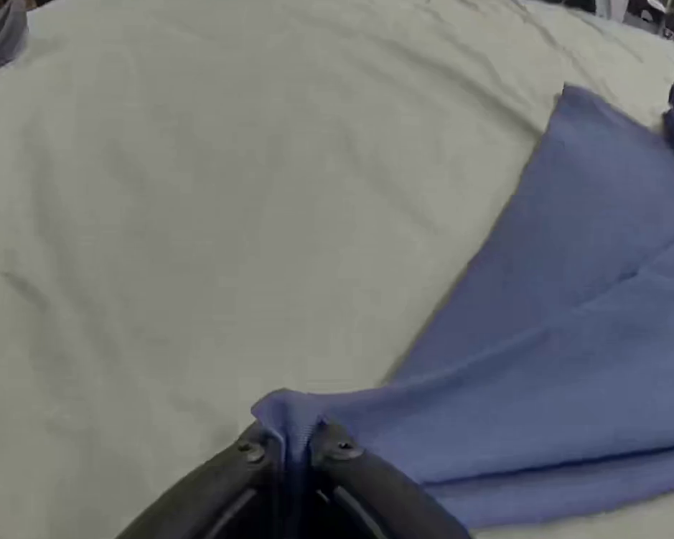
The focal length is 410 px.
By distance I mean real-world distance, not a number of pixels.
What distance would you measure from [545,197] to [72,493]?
299 millimetres

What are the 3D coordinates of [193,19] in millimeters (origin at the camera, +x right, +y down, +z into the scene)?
(-171, -310, 421)

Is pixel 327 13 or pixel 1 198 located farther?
pixel 327 13

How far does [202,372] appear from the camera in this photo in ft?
0.522

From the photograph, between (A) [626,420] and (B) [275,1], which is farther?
(B) [275,1]

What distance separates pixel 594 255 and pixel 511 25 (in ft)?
1.574

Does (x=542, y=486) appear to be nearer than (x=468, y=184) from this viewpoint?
Yes

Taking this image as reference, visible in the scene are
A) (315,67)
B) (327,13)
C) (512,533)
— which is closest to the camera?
(512,533)

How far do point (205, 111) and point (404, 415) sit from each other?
0.246 metres

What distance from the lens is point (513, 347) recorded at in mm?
181

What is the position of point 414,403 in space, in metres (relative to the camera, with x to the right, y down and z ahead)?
(0.032, 0.054, 0.160)

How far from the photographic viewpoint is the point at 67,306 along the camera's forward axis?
16.6cm

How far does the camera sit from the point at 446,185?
9.75 inches

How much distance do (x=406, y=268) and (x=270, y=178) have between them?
0.318ft

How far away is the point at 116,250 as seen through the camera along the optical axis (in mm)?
190

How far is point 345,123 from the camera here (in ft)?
0.924

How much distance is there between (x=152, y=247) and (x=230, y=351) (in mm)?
73

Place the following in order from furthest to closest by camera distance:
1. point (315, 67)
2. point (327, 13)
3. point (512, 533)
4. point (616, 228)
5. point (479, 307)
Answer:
1. point (327, 13)
2. point (315, 67)
3. point (616, 228)
4. point (479, 307)
5. point (512, 533)

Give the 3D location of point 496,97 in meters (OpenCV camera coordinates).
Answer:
(0.149, -0.153, 0.336)

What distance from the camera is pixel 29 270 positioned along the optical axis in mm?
174

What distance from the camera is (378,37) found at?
1.335ft

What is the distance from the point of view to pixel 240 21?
419mm
